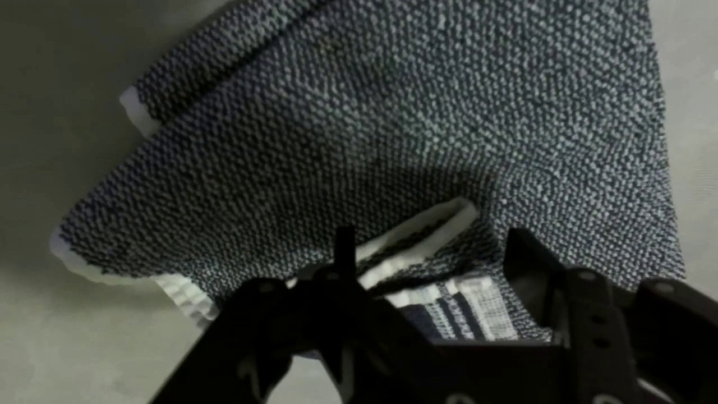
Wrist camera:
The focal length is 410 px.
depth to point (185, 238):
16.4 centimetres.
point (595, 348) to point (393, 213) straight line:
10.4 centimetres.
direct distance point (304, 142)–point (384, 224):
5.4 centimetres.
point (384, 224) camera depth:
18.2 centimetres.
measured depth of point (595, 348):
8.5 centimetres.
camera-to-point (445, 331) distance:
19.7 centimetres.
